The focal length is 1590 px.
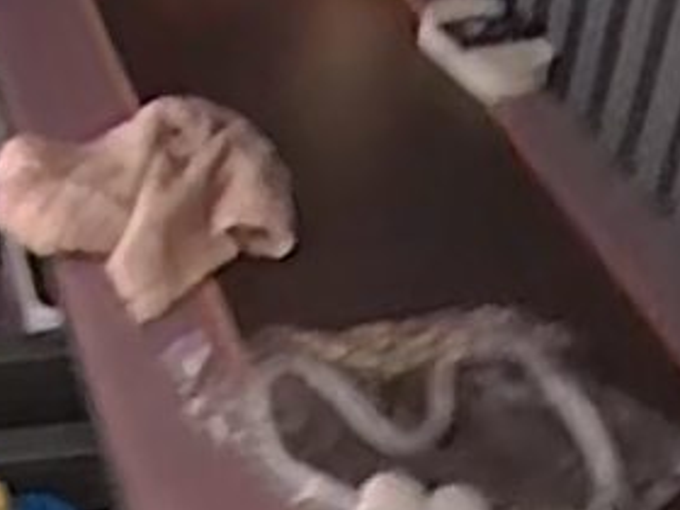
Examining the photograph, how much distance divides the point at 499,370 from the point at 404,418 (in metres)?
0.040

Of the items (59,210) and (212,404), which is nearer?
(212,404)

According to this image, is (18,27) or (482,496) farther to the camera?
(18,27)

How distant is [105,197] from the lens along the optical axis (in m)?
0.662

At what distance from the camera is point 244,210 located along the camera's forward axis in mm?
687

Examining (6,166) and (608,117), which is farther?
(608,117)

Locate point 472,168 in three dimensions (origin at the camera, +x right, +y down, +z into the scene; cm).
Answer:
(7.4, -4.8, 90.2)

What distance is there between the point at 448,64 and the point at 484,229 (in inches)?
4.26

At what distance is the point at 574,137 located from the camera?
0.827m

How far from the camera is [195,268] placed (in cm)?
67.6

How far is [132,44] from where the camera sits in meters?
1.020

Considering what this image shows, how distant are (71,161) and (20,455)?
135 millimetres

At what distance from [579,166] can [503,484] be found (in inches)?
11.57

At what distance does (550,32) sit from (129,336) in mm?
314

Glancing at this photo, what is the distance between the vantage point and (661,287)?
2.515 feet

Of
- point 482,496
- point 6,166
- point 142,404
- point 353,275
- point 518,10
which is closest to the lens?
point 482,496

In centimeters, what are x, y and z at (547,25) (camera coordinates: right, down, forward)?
(10.9, -12.1, 84.8)

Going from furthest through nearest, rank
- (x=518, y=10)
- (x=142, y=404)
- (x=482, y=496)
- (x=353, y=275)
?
(x=353, y=275) → (x=518, y=10) → (x=142, y=404) → (x=482, y=496)

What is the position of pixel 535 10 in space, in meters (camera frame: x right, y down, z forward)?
(0.106, -0.133, 0.879)

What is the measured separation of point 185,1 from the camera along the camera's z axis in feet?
3.172

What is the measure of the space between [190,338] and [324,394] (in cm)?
5.7

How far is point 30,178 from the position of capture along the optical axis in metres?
0.670

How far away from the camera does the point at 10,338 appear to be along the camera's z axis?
69.0 cm
